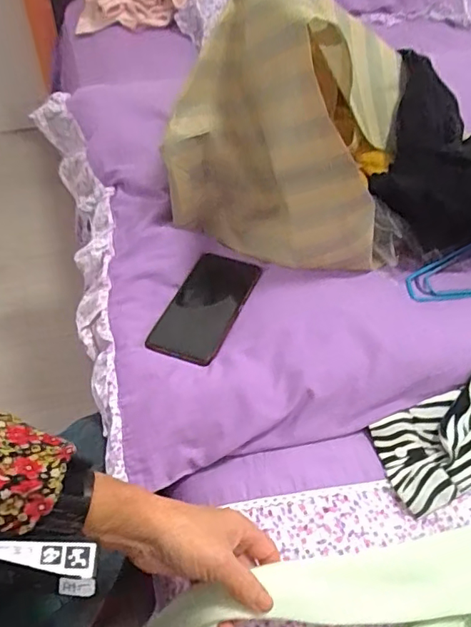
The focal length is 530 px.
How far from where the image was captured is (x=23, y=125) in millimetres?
1710

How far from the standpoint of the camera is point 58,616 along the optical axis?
399mm

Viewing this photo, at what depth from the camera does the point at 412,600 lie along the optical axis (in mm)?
406

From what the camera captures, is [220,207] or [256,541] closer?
[256,541]

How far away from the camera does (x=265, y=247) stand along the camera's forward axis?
25.91 inches

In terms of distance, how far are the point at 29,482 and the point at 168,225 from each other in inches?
16.31

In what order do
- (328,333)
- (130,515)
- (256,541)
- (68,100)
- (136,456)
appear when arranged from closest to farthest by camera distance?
(130,515), (256,541), (136,456), (328,333), (68,100)

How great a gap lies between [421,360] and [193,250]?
0.974 feet

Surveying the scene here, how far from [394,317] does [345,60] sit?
0.260 m

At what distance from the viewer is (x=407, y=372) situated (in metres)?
0.547

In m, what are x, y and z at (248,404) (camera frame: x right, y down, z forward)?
(0.013, 0.092, 0.514)

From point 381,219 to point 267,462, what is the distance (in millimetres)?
309

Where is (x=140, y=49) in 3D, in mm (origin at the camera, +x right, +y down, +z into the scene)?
(-225, -608, 1332)

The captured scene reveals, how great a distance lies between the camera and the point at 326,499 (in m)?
0.486

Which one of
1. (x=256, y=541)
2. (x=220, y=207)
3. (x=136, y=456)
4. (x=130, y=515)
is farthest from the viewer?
(x=220, y=207)

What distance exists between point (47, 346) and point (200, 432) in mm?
806

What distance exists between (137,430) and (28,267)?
3.362 ft

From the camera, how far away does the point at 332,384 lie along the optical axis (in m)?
0.529

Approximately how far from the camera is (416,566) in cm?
42.9

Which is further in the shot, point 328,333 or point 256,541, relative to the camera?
point 328,333

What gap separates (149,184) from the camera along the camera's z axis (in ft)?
2.291

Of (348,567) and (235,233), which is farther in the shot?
(235,233)

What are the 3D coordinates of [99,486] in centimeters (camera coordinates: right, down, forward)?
(-9.7, 12.4, 36.1)
